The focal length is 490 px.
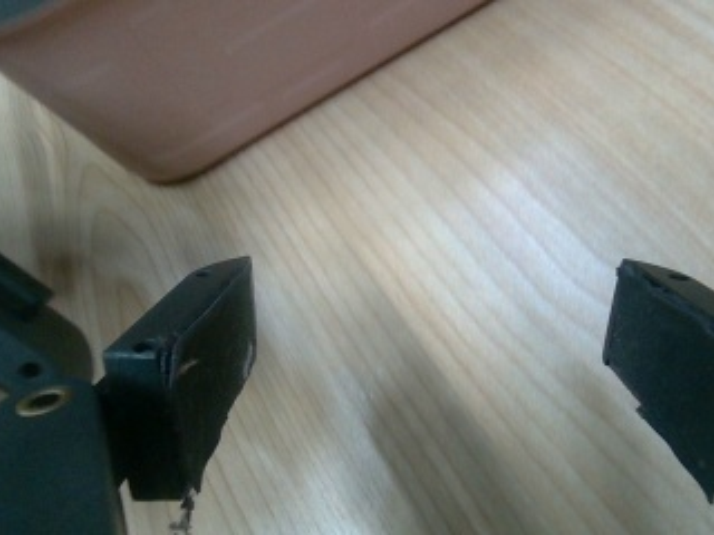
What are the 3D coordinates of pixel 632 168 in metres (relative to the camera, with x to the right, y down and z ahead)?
(0.080, -0.029, 0.137)

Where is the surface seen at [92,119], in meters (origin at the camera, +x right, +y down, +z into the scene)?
(-0.082, -0.046, 0.154)

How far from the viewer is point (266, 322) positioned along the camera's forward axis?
0.488 feet

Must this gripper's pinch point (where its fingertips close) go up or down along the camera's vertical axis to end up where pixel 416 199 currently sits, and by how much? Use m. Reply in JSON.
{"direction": "up", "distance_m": 0.028}

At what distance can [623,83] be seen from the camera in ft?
0.495

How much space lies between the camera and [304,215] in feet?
0.536

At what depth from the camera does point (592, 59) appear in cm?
15.9

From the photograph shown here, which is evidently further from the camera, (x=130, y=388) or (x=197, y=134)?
(x=197, y=134)

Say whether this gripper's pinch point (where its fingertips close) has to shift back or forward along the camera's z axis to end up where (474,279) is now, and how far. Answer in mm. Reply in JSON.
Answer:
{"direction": "forward", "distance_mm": 24}

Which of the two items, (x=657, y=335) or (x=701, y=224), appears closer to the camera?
(x=657, y=335)

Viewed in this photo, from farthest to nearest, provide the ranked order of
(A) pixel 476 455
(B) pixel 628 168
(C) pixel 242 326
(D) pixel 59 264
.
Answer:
(D) pixel 59 264 > (B) pixel 628 168 > (A) pixel 476 455 > (C) pixel 242 326

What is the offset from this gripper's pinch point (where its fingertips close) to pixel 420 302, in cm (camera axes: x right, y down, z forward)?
(0.3, 0.3, 2.5)

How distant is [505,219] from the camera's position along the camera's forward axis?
0.462 ft

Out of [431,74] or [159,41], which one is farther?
[431,74]

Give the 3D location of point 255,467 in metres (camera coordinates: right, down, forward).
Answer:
(-0.027, 0.053, 0.130)

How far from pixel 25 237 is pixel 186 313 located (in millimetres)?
167

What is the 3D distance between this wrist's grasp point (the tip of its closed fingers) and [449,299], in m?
0.026

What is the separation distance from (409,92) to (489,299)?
3.42 inches

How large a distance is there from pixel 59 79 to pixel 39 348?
8.9 centimetres

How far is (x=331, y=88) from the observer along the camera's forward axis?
0.181 m

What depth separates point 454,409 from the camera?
12.1 cm

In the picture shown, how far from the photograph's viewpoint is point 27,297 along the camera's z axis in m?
0.094

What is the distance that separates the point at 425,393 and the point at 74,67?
5.09 inches

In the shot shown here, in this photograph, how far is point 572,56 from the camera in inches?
6.37

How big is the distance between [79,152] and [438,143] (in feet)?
0.511

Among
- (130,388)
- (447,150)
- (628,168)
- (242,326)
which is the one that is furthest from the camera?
(447,150)

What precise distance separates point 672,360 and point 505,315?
0.182 ft
